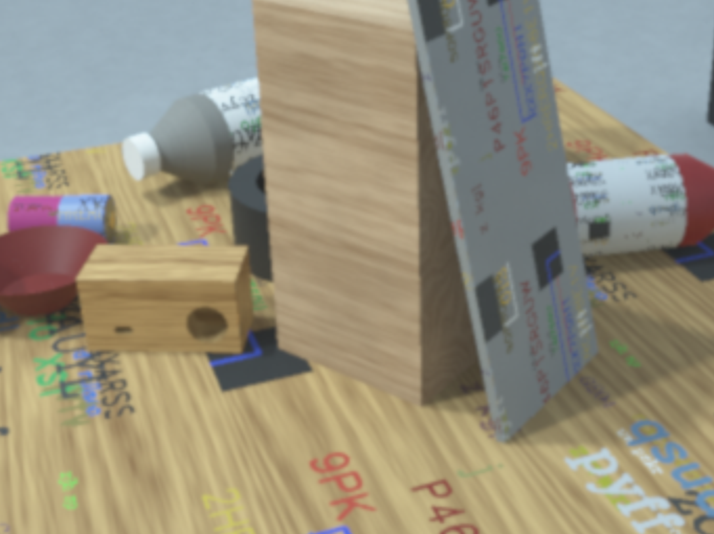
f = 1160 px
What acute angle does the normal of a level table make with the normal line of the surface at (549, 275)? 77 deg
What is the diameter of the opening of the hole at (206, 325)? 23 mm
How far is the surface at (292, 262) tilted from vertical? 0 deg
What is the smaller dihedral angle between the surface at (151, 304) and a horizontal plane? 90 deg
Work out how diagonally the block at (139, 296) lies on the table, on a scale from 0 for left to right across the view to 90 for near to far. 5 deg
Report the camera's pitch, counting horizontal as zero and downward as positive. 29 deg
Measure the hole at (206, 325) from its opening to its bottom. 17 mm
